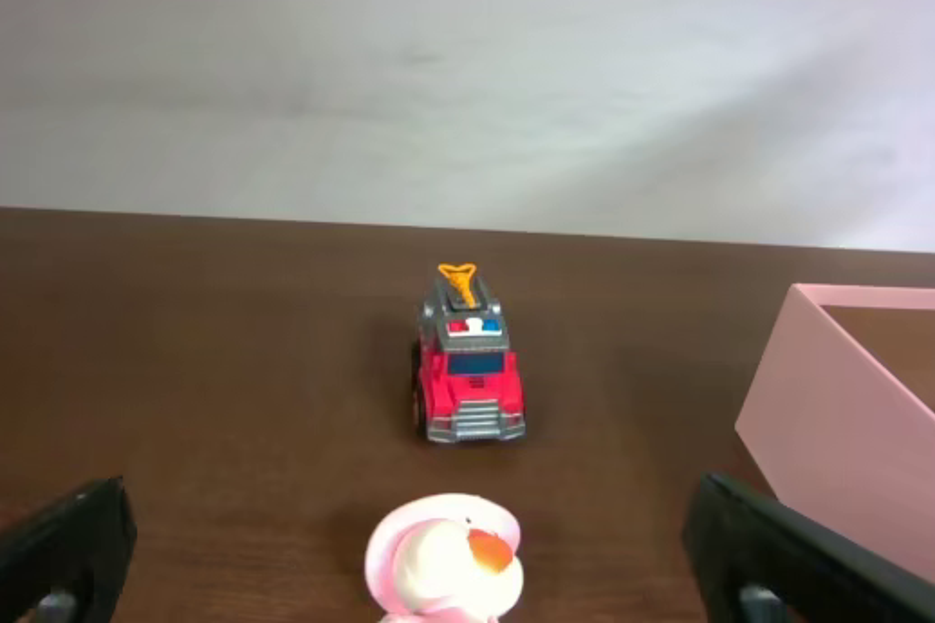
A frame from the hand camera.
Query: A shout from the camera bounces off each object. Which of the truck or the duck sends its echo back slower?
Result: the truck
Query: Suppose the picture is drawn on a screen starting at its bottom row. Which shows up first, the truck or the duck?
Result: the duck
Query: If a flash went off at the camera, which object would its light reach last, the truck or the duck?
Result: the truck
